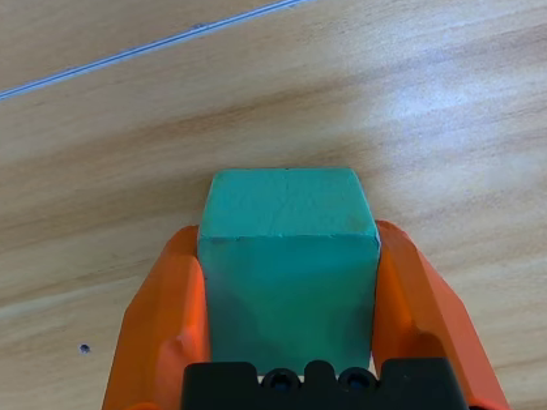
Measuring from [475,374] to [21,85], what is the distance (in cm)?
13.2

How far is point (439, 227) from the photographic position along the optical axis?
6.11 inches

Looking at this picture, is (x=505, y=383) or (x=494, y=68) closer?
(x=494, y=68)

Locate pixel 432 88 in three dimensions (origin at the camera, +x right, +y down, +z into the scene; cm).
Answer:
(4.2, -3.1, 13.8)

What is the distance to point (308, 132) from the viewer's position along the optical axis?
0.471 feet

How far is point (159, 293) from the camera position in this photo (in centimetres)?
10.5

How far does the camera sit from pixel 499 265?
0.160m

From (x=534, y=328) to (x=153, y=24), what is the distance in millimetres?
150

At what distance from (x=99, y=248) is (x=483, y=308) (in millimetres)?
124

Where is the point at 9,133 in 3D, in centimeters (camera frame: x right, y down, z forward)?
(-7.6, -2.1, 14.5)

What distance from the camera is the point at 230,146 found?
0.478 feet

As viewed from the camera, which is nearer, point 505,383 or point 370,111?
point 370,111

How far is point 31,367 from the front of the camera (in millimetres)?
183

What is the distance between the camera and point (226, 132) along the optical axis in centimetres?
14.4

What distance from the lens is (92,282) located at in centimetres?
16.6

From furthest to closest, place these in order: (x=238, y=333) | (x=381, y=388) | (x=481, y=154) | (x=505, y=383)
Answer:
(x=505, y=383)
(x=481, y=154)
(x=238, y=333)
(x=381, y=388)

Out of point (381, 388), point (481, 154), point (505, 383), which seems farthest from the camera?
point (505, 383)

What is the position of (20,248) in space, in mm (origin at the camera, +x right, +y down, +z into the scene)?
(-82, 14, 161)

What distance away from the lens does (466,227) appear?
15.5 cm

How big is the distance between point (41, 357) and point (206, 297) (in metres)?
0.098

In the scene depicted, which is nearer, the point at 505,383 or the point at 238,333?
the point at 238,333

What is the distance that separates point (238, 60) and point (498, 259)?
0.098m

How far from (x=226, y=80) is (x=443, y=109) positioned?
0.059m
